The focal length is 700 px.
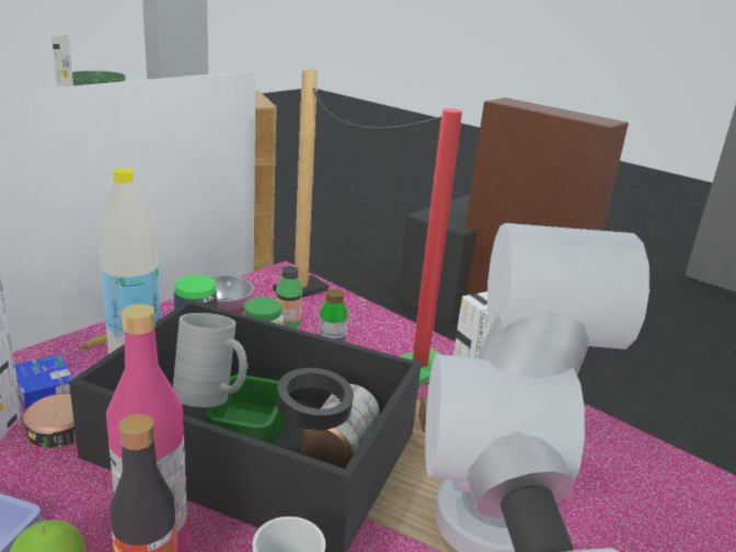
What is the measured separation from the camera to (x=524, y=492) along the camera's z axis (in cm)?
54.9

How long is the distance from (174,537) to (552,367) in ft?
1.293

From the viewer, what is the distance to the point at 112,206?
1.021 m

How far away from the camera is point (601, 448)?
3.350 ft

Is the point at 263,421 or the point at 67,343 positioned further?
the point at 67,343

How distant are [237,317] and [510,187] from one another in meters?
1.571

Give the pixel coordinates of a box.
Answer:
[42,379]

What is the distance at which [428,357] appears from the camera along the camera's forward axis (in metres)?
1.152

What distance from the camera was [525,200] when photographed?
2383mm

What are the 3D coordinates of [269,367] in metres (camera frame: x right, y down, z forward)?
(-0.149, 0.139, 1.052)

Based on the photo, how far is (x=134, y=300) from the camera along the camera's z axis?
107.0 centimetres

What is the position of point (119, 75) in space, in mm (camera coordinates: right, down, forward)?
(-826, -669, 2281)

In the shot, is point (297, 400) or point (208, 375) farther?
point (297, 400)

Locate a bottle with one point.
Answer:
(334,315)

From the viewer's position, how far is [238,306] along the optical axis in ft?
4.185

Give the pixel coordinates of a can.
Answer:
(343, 435)

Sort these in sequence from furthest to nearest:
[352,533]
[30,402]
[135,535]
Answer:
[30,402]
[352,533]
[135,535]

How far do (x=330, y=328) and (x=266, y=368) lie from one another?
155 millimetres

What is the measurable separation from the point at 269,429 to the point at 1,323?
0.380 meters

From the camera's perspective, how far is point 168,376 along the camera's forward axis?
1.048 m
